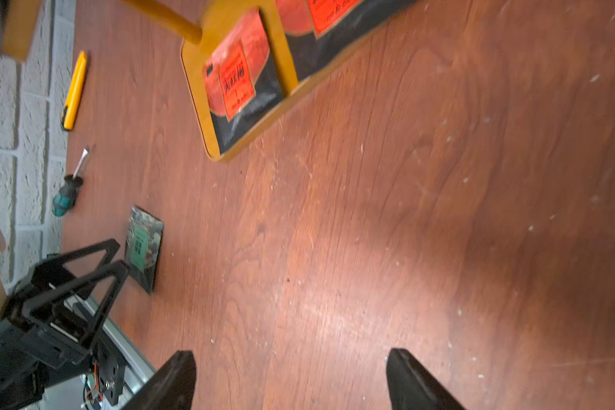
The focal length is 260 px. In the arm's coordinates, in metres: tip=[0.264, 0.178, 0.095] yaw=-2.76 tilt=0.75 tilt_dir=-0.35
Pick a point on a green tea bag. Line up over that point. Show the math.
Green tea bag: pixel (146, 227)
Going straight down, the gripper lands at: (371, 303)
Offset right in the image ≈ -0.282 m
Offset up in the image ≈ 0.040 m
Image right, in the arm's axes = (cos(yaw), sin(yaw)) = (cos(-2.76), sin(-2.76)) = (-0.928, -0.372)
Image up, in the arm's axes = (-sin(yaw), cos(yaw)) = (0.372, -0.928)
Move = offset right × image right + offset up × image up = -0.282 × (-0.928, -0.372) + 0.040 × (0.372, -0.928) = (0.277, 0.068) m
New position = tip + move = (0.264, 0.178) + (0.277, 0.068) = (0.541, 0.246) m
Distance to move = √(0.277² + 0.068²) = 0.285 m
Lined up before moving (within 0.02 m)? 0.285 ≥ 0.02, so no
